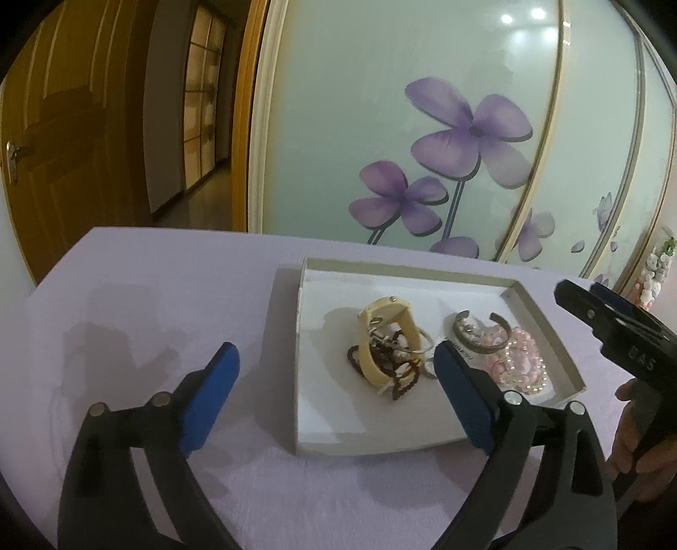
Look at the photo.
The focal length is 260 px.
Q: Is it pixel (257,366) or pixel (491,101) that's farther from the camera?
A: pixel (491,101)
Q: What distance separates pixel (200,158) from the camera, in centimetres?
A: 238.1 cm
Q: need distance pixel (350,106) to pixel (463,147)
[centimetres]
A: 31.7 cm
Q: Estimate how far from the lens pixel (379,356) is. [centimetres]
A: 19.3 cm
Q: Estimate the camera's range to pixel (161,217). [centimetres]
A: 177.8 cm
